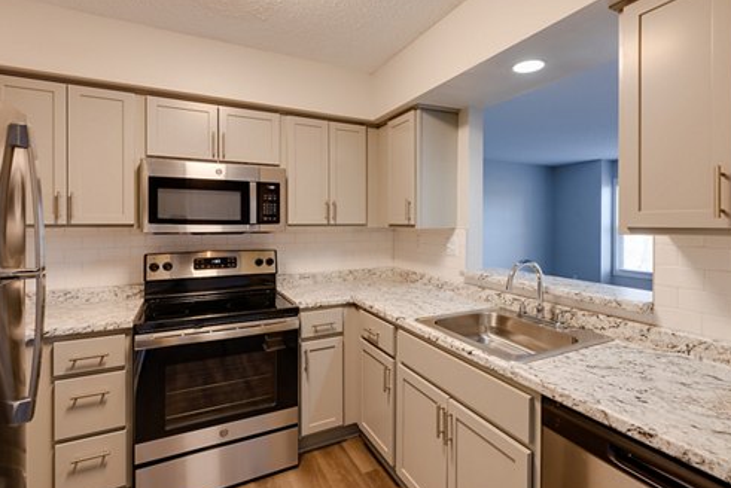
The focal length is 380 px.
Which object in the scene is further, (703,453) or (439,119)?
(439,119)

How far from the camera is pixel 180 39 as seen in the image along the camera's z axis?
7.48 feet

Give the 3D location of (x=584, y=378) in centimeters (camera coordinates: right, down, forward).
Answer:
(67, 41, 115)

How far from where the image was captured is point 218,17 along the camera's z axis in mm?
2083

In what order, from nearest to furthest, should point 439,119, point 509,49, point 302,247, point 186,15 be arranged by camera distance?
point 509,49 → point 186,15 → point 439,119 → point 302,247

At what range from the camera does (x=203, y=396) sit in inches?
80.4

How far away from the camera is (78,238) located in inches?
93.4

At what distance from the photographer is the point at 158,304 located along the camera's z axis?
2296 millimetres

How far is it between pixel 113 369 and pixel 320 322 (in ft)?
3.34

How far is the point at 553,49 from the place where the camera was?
159 centimetres

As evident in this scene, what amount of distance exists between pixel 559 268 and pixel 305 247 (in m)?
6.01

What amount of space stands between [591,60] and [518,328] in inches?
51.6

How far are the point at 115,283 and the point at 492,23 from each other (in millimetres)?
2550

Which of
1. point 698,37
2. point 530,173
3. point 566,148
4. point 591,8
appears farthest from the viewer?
point 530,173

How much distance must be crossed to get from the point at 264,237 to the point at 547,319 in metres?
1.91

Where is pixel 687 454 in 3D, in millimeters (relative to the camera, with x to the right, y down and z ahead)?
(689, 450, 796)

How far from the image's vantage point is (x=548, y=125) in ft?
13.2

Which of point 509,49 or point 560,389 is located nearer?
point 560,389

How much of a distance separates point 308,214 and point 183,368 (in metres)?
1.19

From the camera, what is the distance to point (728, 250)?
1224mm

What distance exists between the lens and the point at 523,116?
3.70 m

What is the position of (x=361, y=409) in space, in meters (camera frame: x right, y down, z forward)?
(-0.02, 1.03, 2.42)

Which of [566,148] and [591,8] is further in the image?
[566,148]
